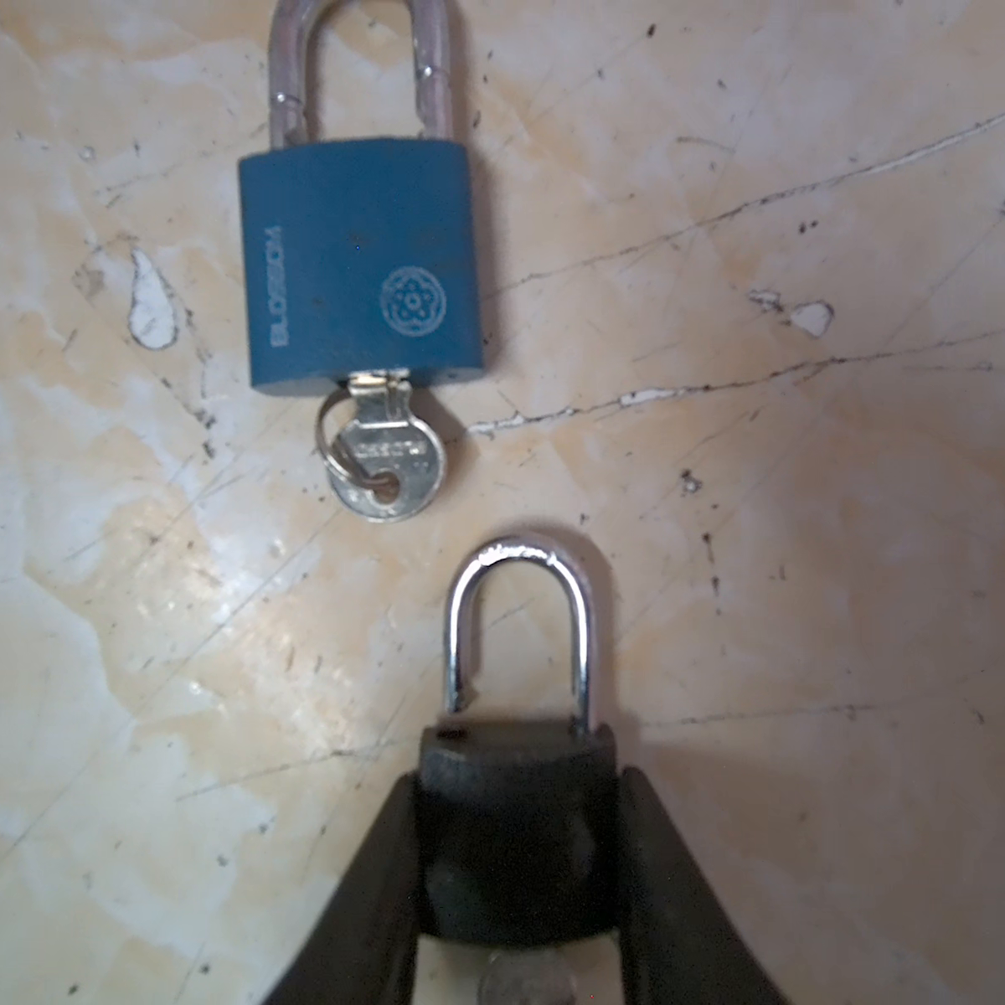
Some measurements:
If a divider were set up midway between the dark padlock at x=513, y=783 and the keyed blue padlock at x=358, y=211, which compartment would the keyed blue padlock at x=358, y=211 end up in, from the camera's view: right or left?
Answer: left
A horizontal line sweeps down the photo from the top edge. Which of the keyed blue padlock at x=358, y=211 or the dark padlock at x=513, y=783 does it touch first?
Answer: the keyed blue padlock
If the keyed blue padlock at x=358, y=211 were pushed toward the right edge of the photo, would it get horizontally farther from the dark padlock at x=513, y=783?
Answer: no
